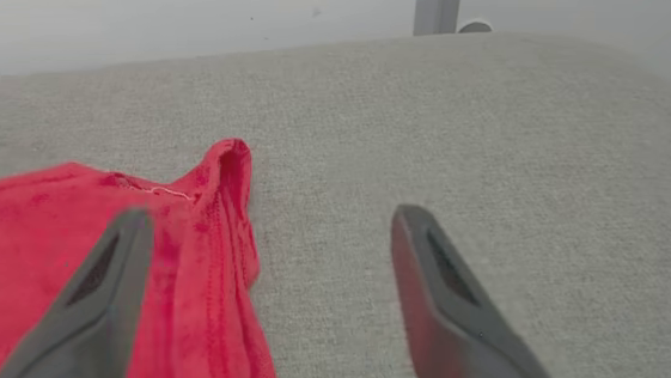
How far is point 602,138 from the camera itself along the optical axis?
1.118ft

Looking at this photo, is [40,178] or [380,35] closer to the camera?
[40,178]

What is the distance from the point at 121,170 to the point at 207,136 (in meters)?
0.05

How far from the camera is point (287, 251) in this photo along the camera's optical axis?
26.4 centimetres

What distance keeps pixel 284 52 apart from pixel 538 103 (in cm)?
16.9

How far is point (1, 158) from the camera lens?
0.31m

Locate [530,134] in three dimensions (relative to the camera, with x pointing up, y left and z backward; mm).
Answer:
(31, -105, -338)

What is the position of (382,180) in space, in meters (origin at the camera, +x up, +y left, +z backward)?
(0.005, -0.023, -0.302)

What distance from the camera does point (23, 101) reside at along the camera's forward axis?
357mm

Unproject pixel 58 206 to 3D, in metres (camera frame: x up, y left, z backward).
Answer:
(-0.009, 0.128, -0.263)

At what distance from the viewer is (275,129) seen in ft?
1.09

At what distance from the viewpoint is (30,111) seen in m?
0.35

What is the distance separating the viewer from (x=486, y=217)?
0.939 ft

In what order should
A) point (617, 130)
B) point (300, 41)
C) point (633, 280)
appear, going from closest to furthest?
point (633, 280), point (617, 130), point (300, 41)

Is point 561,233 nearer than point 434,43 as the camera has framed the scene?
Yes

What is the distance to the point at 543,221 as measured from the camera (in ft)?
0.94

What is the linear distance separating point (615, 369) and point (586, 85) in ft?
0.68

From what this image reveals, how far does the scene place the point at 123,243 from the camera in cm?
9.3

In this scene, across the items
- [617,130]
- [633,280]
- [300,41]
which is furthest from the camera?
[300,41]

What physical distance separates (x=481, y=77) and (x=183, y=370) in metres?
0.27

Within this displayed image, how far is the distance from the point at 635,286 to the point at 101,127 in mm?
277

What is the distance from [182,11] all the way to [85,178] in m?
0.33

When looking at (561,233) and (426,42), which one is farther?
(426,42)
